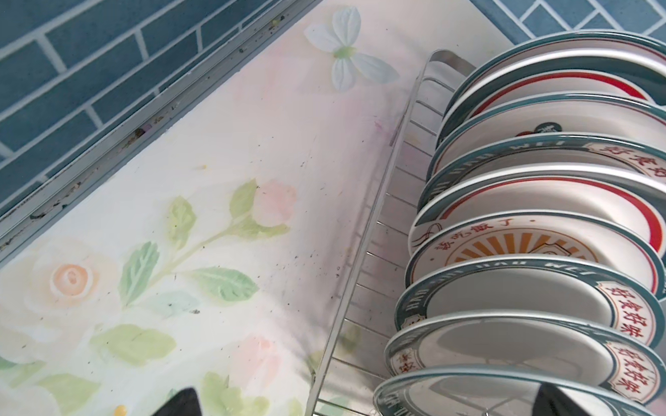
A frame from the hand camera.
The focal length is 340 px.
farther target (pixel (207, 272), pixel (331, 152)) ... Pixel (331, 152)
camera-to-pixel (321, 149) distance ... 0.359 m
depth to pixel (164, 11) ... 0.309 m
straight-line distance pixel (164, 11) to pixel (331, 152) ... 0.186 m
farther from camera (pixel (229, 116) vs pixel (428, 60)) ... Pixel (428, 60)
